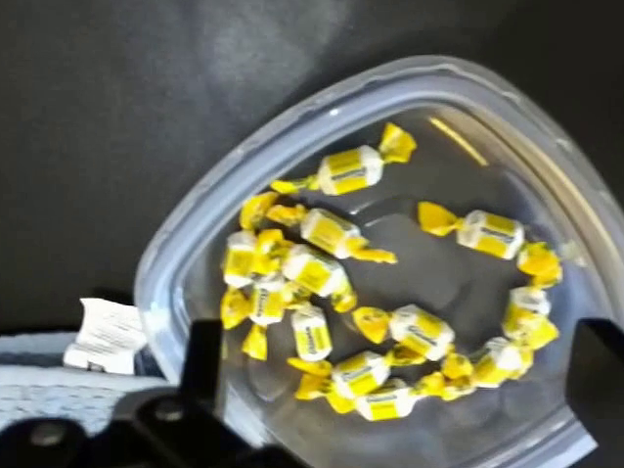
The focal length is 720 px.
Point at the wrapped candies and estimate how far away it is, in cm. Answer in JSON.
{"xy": [420, 330], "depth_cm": 30.8}
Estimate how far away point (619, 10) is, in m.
0.265
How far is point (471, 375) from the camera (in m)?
0.316
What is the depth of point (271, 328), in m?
0.326
